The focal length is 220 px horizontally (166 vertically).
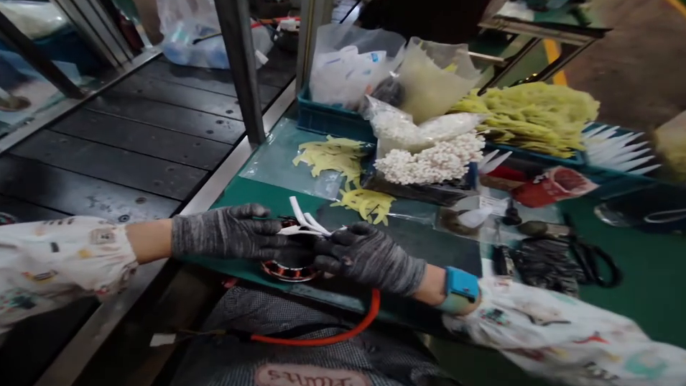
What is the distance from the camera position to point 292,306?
0.397 metres

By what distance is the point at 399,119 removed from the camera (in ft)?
1.241

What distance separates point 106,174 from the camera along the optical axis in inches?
14.51

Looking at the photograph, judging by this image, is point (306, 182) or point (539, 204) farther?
point (539, 204)

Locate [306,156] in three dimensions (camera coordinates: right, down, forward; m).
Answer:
(-0.082, -0.104, 0.497)

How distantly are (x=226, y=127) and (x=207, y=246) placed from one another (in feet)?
1.368

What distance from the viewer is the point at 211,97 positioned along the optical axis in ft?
1.840

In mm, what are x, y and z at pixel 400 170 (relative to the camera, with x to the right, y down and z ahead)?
(83, -43, 376)

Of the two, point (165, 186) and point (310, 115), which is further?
point (310, 115)

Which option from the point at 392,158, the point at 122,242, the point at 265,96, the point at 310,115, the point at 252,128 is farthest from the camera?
the point at 265,96

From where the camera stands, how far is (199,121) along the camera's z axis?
0.506 metres

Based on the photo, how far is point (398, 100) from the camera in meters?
0.485

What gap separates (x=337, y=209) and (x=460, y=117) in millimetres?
263

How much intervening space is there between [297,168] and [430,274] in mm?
342

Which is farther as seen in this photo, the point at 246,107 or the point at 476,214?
the point at 476,214

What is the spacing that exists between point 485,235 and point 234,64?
1.874 feet

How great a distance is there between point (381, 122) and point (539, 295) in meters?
0.334

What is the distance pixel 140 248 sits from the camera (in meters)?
0.184

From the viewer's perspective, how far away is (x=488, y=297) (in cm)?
25.4

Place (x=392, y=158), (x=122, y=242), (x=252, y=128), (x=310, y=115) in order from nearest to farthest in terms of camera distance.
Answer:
(x=122, y=242), (x=392, y=158), (x=252, y=128), (x=310, y=115)

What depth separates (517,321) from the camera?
9.18 inches

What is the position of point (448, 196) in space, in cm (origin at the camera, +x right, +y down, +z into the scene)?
(19.9, 1.2, 48.9)

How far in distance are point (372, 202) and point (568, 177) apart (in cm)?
38.9
